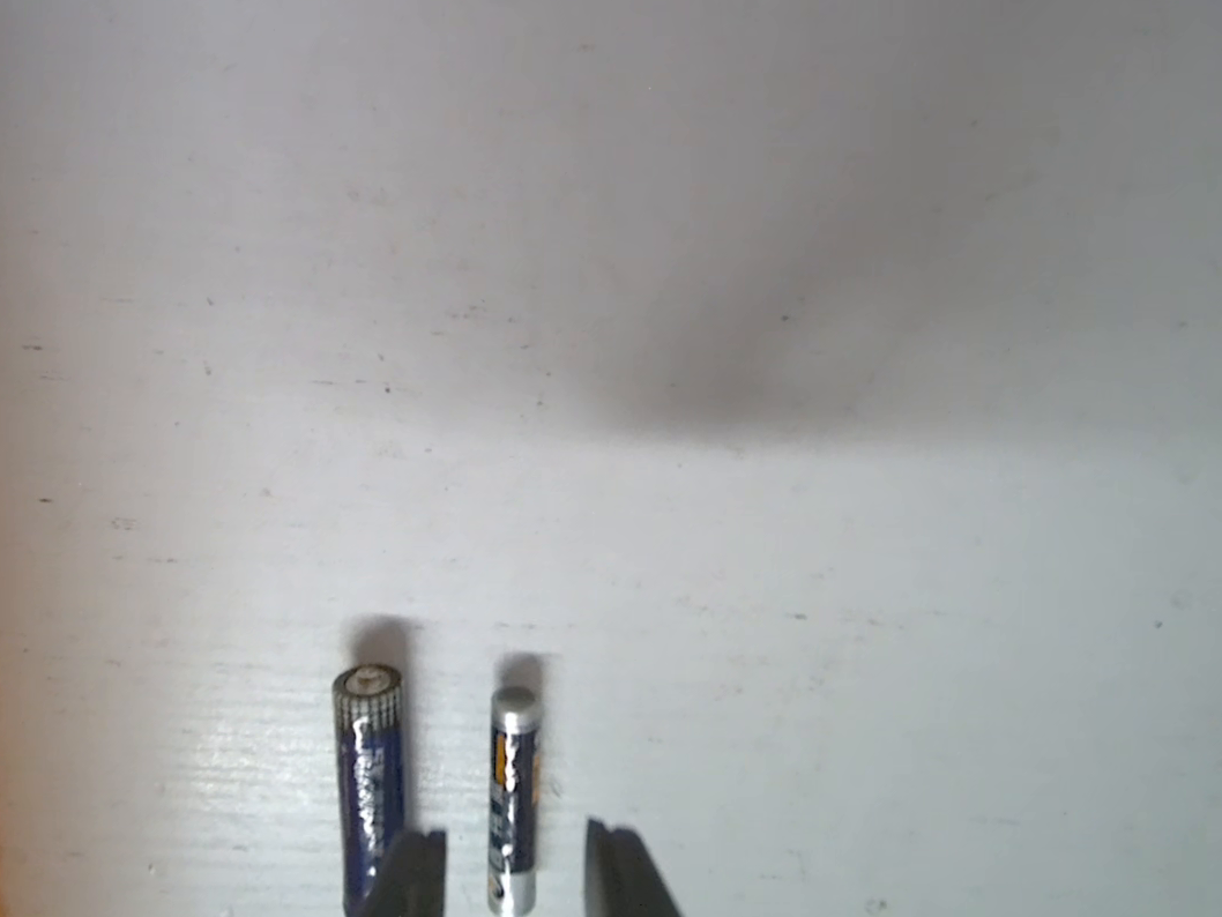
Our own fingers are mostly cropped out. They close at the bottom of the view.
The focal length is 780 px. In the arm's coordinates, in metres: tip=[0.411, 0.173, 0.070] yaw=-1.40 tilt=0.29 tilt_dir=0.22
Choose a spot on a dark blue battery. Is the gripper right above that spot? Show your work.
Dark blue battery: pixel (370, 690)
Spot straight below the gripper: (511, 657)
Gap right in the image ≈ -0.026 m
Gap up in the image ≈ -0.002 m
Image right, in the arm's axes = (cos(yaw), sin(yaw)) = (cos(-1.40), sin(-1.40)) = (0.170, -0.985)
Image up, in the arm's axes = (-sin(yaw), cos(yaw)) = (0.985, 0.170)
Move = gap right × image right + gap up × image up = -0.026 × (0.170, -0.985) + (-0.002) × (0.985, 0.170) = (-0.006, 0.025) m
New position = tip + move = (0.411, 0.173) + (-0.006, 0.025) = (0.405, 0.198) m
Length of the move = √((-0.006)² + 0.025²) = 0.026 m
Lined up (within 0.02 m)? 0.026 ≥ 0.02, so no
